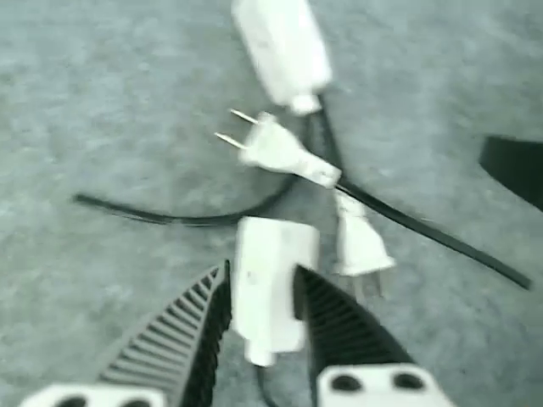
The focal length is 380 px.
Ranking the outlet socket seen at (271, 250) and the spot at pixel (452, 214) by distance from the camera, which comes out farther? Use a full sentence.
Checking the outlet socket seen at (271, 250) against the spot at pixel (452, 214), the farther from the camera turns out to be the spot at pixel (452, 214).
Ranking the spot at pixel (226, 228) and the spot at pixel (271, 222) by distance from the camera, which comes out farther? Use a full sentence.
Checking the spot at pixel (226, 228) against the spot at pixel (271, 222), the farther from the camera turns out to be the spot at pixel (226, 228).
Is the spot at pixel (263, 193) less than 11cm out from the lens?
no
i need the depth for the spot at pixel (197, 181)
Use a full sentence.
The depth of the spot at pixel (197, 181) is 16.9cm.
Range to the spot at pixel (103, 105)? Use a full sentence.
From where the picture was taken, the spot at pixel (103, 105) is about 16.3cm away.
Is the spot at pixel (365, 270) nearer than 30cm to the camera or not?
yes
